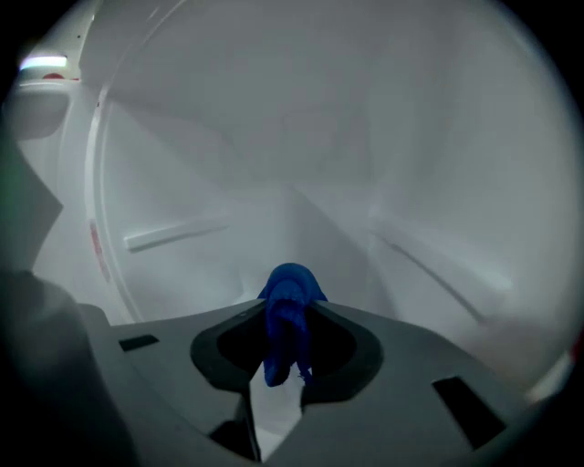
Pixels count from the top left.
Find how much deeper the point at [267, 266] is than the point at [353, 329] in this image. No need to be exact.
About 13 centimeters
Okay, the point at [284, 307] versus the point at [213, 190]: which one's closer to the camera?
The point at [284, 307]
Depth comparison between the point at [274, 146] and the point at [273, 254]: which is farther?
The point at [273, 254]
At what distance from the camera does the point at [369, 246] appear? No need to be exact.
About 15 centimeters
